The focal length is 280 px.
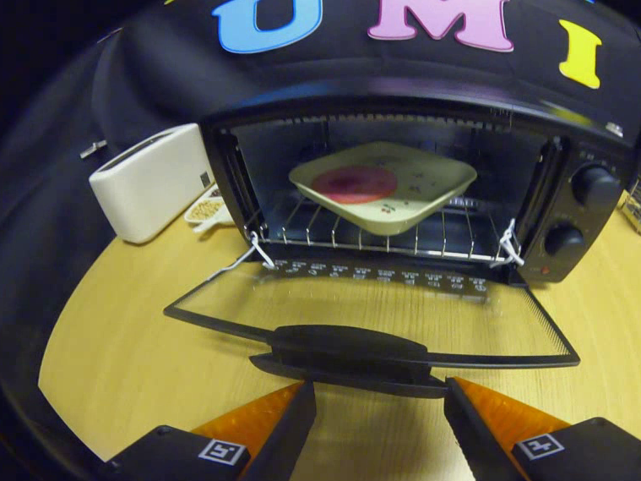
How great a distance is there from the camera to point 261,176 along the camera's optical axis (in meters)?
0.264

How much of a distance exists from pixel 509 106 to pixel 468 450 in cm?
21.0

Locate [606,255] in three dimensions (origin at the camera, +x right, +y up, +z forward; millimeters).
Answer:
(390, -5, 227)

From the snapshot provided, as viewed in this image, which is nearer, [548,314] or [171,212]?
[548,314]

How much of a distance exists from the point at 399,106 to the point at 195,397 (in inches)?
11.76

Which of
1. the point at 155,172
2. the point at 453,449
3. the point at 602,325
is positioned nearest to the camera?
the point at 453,449

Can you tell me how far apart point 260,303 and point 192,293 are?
0.096 metres

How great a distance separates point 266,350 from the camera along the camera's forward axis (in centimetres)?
22.3

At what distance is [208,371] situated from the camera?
0.214 meters

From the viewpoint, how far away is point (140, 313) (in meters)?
0.291

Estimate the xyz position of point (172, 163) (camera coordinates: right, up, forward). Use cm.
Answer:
(-25.1, 15.2, 39.7)

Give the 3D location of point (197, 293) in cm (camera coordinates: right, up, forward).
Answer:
(-14.7, -6.5, 29.6)

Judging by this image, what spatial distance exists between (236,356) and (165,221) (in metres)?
0.322

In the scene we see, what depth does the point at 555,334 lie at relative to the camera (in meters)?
0.169

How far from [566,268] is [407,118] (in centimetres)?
20.9

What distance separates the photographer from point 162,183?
15.52 inches

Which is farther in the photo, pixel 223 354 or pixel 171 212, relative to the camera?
pixel 171 212

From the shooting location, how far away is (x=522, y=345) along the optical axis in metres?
0.174

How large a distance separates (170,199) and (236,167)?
0.270m

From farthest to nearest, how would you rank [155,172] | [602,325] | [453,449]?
[155,172], [602,325], [453,449]

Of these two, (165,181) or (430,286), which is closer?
(430,286)

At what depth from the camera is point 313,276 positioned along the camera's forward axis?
0.287m

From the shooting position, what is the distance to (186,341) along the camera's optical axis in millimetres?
246
